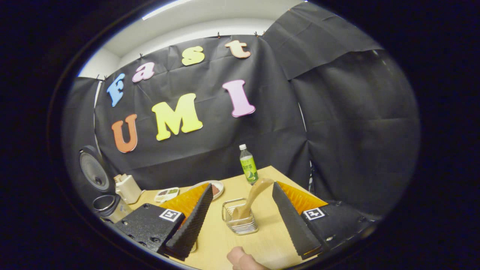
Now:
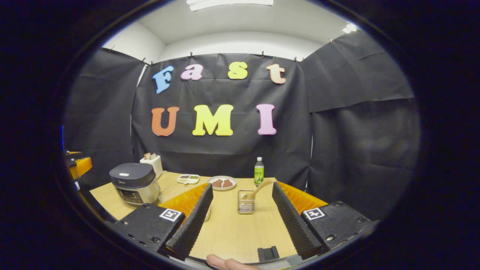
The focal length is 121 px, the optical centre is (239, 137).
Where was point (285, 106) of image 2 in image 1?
[257, 79]
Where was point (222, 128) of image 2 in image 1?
[189, 123]
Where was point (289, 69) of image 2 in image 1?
[252, 43]
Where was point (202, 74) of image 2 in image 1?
[154, 71]
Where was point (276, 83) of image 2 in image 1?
[240, 58]
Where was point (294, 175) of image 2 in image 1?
[293, 156]
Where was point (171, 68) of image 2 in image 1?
[123, 75]
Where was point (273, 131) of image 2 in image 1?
[251, 109]
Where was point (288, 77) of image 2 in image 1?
[252, 50]
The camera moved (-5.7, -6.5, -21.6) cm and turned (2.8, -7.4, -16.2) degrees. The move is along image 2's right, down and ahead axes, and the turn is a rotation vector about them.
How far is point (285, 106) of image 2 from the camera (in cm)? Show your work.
Match in image 1: (257, 79)
Lens distortion: too large to triangulate
Estimated depth ~ 100.9 cm
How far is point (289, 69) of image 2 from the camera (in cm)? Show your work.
Match in image 1: (252, 43)
Lens distortion: too large to triangulate
Estimated depth ~ 101.2 cm
